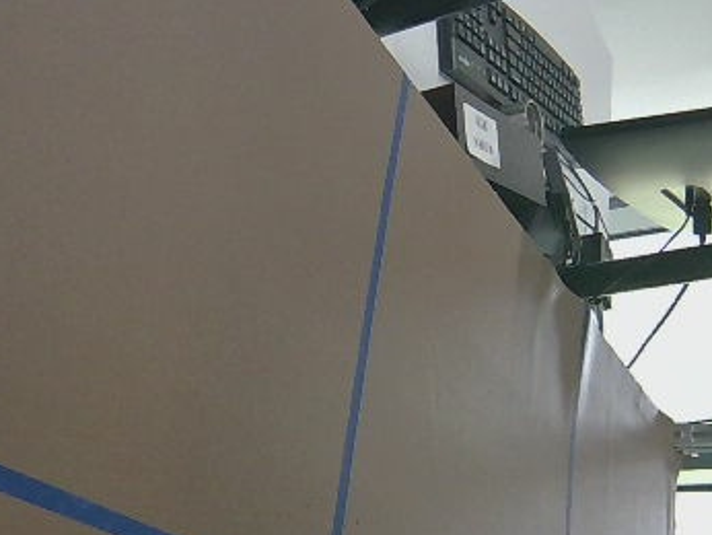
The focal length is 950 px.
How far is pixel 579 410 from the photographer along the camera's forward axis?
979 mm

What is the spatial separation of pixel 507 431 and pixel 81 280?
0.487m

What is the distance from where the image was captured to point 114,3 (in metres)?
0.468

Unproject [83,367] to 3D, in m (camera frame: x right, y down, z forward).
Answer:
(-0.121, 0.044, 0.416)

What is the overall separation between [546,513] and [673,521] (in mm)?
452

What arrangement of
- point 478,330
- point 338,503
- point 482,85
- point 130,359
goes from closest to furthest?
1. point 130,359
2. point 338,503
3. point 478,330
4. point 482,85

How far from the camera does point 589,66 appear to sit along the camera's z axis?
163.3 cm

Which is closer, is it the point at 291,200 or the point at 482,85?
the point at 291,200

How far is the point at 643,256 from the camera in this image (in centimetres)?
114.3

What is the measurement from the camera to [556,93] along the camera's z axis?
4.424 ft

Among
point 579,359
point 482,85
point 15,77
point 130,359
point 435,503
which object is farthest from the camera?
point 482,85

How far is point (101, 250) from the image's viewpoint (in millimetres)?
437

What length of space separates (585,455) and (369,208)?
1.496 ft

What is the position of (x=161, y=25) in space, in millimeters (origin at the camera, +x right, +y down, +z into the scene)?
(-100, -124, 496)

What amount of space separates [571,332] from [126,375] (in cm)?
64.2

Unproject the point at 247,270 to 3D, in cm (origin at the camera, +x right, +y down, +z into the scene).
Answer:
(-6.0, 0.2, 53.1)

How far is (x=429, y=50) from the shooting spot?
1036 millimetres

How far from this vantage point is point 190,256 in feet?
1.605

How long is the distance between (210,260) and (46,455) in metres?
0.150

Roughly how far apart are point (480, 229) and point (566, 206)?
1.334 ft

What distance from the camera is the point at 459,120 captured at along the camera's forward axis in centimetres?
92.2

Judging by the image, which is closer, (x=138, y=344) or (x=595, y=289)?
(x=138, y=344)
